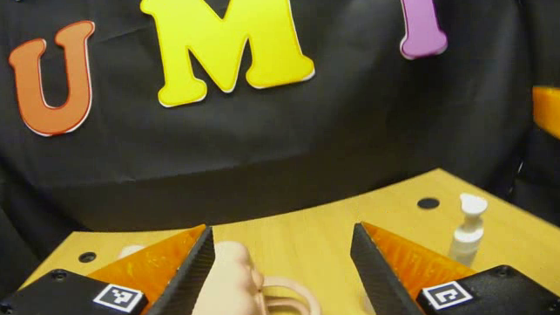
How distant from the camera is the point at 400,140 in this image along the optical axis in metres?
0.619

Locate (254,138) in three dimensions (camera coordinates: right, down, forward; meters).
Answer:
(-0.053, -0.044, 0.571)

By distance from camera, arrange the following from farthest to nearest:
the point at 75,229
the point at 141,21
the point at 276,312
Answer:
the point at 75,229, the point at 141,21, the point at 276,312

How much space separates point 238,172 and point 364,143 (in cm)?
29.2

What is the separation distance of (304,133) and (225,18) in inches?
12.41

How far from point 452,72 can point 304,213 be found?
1.758 feet

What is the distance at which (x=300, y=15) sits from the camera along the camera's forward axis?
48.8 centimetres

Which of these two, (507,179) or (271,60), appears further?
(507,179)

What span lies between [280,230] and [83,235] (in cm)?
50.4

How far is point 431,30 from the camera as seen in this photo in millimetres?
525

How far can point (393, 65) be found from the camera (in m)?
0.551

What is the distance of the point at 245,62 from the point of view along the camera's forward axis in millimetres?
509

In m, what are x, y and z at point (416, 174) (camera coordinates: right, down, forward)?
(0.356, 0.064, 0.663)

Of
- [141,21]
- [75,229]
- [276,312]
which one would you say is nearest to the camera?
[276,312]

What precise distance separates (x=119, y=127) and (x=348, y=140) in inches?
20.04

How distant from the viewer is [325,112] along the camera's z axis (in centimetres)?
57.0

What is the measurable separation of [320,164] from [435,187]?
271 mm

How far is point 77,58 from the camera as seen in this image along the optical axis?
45.3cm

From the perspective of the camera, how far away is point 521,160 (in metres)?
0.647

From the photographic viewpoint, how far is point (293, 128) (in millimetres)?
574

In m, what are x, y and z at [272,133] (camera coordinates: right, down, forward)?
(-0.016, -0.055, 0.572)

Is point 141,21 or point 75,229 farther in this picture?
point 75,229

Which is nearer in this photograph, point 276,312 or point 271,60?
point 276,312
